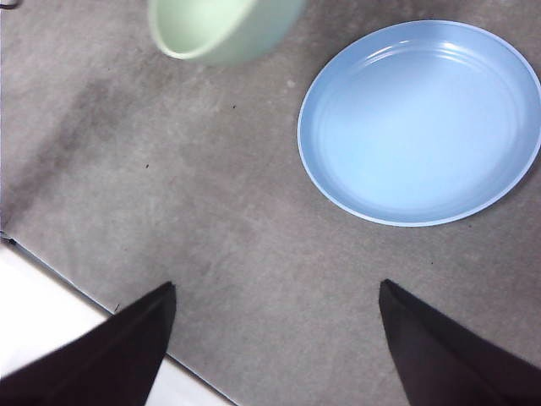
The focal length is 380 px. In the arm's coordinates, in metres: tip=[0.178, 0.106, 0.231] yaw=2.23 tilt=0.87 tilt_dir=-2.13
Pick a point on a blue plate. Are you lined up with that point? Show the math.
Blue plate: at (419, 120)
Going straight down, the gripper lands at: (374, 345)
Error right in the image ≈ 0.060 m
Error up in the image ≈ 0.190 m
Image right, in the arm's axes = (cos(yaw), sin(yaw)) = (cos(2.23), sin(2.23)) = (-0.612, 0.790)
Image up, in the arm's axes = (-sin(yaw), cos(yaw)) = (-0.790, -0.612)
Move = error right · image right + error up · image up = 0.060 · (-0.612, 0.790) + 0.190 · (-0.790, -0.612) = (-0.187, -0.069) m
New position = tip + move = (0.178, 0.106) + (-0.187, -0.069) = (-0.009, 0.037) m
Length of the move = √((-0.187)² + (-0.069)²) = 0.199 m
Lined up (within 0.02 m)? 0.199 ≥ 0.02, so no
